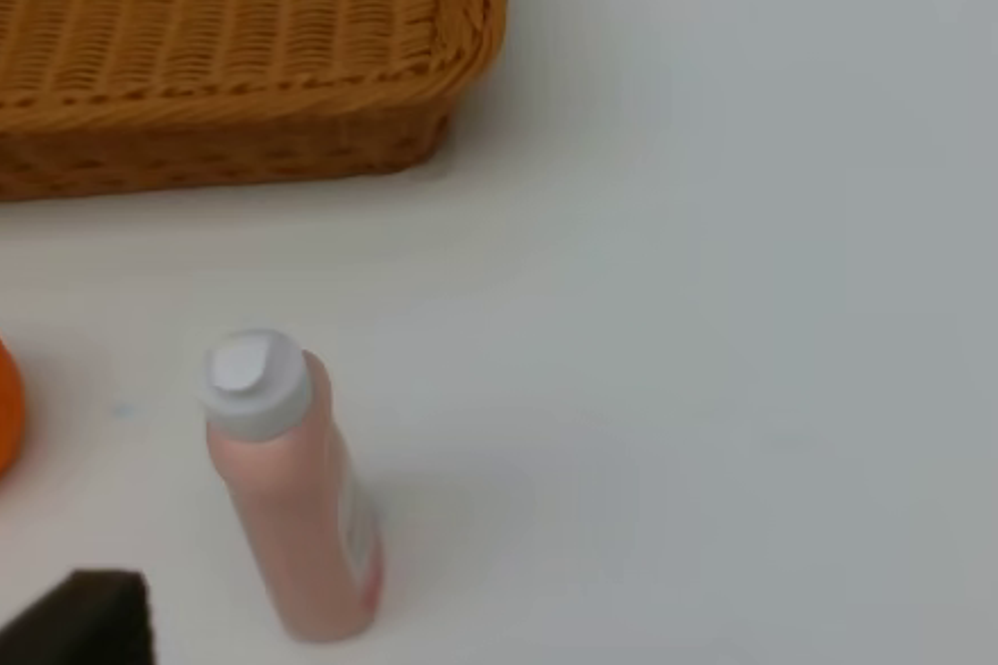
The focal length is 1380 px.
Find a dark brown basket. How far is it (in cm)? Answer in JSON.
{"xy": [69, 17], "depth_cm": 63.4}
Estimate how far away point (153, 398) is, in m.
0.486
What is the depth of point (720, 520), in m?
0.442
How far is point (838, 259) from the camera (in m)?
0.517
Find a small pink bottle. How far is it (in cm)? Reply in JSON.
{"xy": [275, 445], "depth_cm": 35.0}
